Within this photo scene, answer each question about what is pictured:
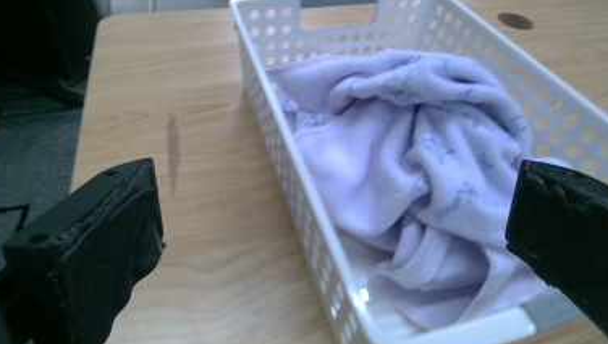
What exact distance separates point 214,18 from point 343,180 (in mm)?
317

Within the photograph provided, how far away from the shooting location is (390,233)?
0.721 ft

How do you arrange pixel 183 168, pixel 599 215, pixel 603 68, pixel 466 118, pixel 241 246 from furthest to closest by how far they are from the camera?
pixel 603 68, pixel 183 168, pixel 241 246, pixel 466 118, pixel 599 215

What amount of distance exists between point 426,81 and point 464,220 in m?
0.08

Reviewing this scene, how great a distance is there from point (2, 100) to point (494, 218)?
1.54 m

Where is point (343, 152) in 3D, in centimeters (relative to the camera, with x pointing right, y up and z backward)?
(2.6, 1.3, -22.9)

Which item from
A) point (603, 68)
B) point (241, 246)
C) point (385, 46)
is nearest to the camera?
point (241, 246)

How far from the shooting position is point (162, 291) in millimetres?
211

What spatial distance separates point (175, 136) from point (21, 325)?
25.4 centimetres

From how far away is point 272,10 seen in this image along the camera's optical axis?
30.7 cm

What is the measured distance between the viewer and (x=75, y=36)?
3.593ft

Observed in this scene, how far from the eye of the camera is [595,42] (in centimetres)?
47.6

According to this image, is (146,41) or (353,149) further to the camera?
(146,41)

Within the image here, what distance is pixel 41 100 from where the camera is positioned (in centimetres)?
120.5

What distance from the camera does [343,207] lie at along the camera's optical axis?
215 millimetres

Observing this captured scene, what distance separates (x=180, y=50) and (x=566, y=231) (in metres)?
0.39

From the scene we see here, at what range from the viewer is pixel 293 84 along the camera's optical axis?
27.6 cm

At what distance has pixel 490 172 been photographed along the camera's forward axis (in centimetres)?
20.7

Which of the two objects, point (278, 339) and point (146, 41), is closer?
point (278, 339)

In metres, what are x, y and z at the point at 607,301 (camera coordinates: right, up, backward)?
(0.057, -0.024, -0.067)

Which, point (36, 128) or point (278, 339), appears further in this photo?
point (36, 128)

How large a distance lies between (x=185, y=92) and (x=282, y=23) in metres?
0.11

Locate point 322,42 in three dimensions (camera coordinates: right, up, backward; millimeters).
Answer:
(18, 128, -345)
